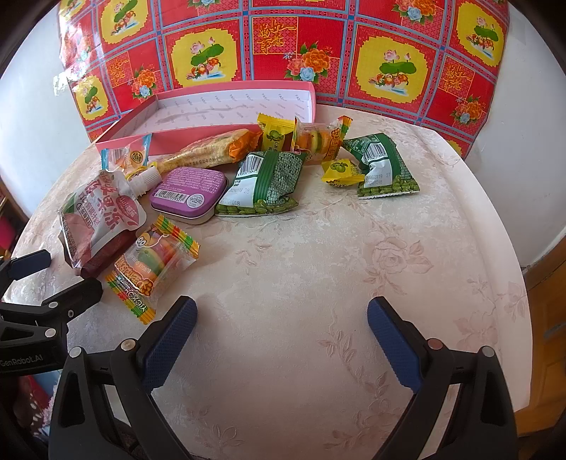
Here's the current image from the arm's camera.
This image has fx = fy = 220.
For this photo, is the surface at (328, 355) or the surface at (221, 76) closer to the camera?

The surface at (328, 355)

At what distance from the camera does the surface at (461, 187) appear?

Approximately 19 centimeters

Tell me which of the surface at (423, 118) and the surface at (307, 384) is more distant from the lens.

The surface at (423, 118)

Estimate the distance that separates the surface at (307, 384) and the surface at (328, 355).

Approximately 2 centimeters

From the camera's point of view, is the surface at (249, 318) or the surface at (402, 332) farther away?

The surface at (249, 318)

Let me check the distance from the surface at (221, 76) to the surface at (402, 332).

Approximately 38 centimeters

